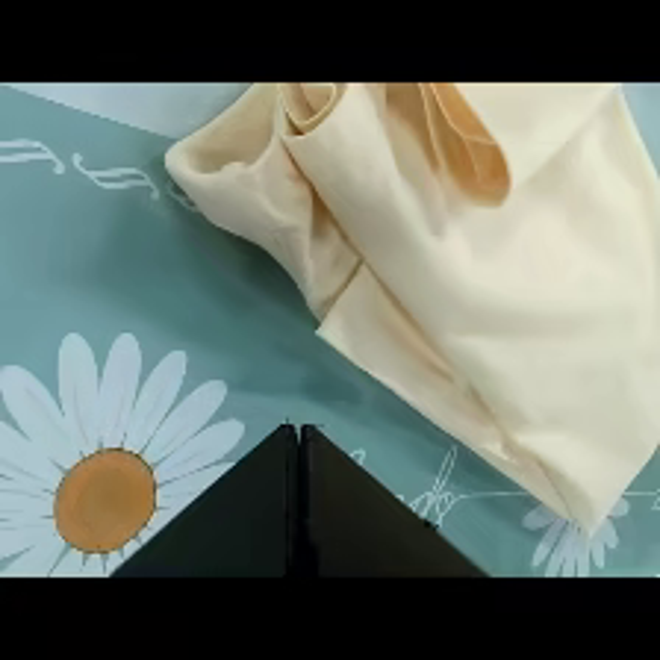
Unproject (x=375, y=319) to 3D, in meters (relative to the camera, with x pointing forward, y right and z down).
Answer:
(0.295, 0.028, -0.009)

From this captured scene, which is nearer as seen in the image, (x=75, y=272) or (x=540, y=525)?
(x=75, y=272)

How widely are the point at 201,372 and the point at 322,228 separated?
0.073 metres

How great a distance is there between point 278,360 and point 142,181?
0.293 ft

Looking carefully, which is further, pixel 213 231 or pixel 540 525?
pixel 540 525

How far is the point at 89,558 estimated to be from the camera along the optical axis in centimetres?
24.9

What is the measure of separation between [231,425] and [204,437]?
0.012 meters

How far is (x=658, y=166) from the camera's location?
44.7 cm

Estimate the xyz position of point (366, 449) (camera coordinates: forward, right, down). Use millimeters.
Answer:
(325, 27, 50)

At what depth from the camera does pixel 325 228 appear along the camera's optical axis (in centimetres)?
27.9

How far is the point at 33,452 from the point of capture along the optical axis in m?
0.235

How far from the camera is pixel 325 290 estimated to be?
0.931ft

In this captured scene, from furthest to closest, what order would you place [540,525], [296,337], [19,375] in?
[540,525]
[296,337]
[19,375]

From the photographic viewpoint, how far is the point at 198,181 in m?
0.248

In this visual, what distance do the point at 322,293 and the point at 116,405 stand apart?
3.57 inches

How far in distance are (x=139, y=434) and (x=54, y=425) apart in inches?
1.23

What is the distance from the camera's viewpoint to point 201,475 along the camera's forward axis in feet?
0.898

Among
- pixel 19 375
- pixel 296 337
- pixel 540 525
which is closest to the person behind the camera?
pixel 19 375

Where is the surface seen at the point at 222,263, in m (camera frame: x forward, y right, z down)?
(0.272, -0.033, -0.030)

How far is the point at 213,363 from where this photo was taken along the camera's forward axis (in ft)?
0.897

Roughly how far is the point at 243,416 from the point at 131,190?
9.7cm

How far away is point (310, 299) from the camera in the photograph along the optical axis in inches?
11.08
